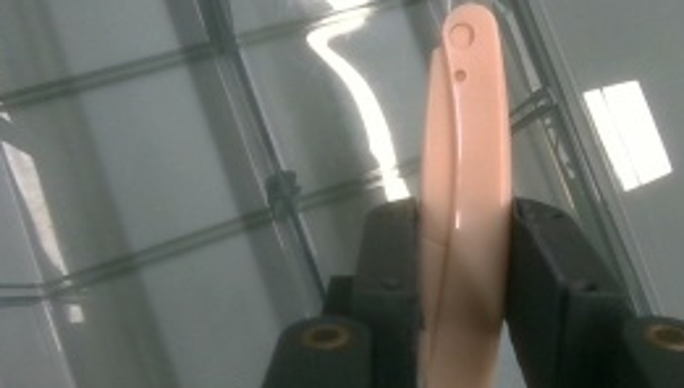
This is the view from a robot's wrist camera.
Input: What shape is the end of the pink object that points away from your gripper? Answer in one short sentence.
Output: It is rounded.
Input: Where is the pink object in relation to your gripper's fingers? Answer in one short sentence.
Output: The pink object is between your gripper's two dark fingers.
Input: Depth of the pink strip @ [459, 234] from the viewer?
Output: around 0.084m
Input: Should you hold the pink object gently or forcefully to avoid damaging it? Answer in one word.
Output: Gently
Input: Measure how far the pink strip @ [459, 234] and the surface at [611, 11] are from each other.
Output: around 0.131m
